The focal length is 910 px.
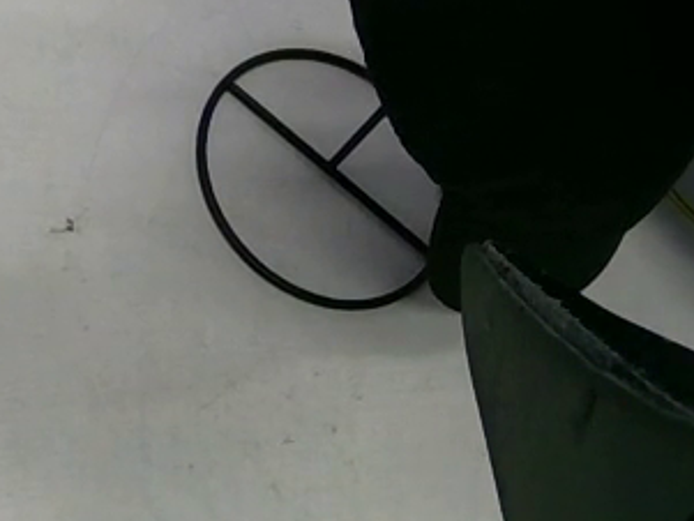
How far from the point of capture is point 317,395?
41.6 cm

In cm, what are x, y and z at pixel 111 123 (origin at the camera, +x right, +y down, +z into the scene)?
(-11.0, -6.4, 41.1)

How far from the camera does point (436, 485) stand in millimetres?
430

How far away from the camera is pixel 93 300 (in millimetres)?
379

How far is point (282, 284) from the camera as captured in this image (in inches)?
16.71

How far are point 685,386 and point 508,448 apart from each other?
0.04 m

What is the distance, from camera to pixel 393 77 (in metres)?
0.28

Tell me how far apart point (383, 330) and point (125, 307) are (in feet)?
0.42

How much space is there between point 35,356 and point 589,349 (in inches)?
11.82

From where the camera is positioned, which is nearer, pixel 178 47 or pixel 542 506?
pixel 542 506

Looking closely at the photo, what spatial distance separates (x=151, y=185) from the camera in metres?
0.41

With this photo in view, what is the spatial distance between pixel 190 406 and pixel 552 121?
0.645 feet

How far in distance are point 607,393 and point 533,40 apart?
0.602 ft

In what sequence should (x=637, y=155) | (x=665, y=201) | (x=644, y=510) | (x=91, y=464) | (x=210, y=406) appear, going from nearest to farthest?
1. (x=644, y=510)
2. (x=637, y=155)
3. (x=91, y=464)
4. (x=210, y=406)
5. (x=665, y=201)

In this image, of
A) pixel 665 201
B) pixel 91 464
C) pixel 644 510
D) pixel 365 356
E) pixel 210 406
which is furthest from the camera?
pixel 665 201

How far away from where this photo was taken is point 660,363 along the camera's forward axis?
9.8 centimetres

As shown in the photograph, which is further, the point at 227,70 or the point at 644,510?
the point at 227,70

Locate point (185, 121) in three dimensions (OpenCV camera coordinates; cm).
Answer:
(-7.8, -6.7, 43.1)

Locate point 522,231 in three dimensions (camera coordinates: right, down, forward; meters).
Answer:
(0.059, -0.011, 0.320)

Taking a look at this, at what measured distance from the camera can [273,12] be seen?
0.48 m

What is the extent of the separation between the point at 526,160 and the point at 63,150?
21.3 centimetres

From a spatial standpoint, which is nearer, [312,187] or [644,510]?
[644,510]

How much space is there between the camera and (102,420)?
36.5 centimetres
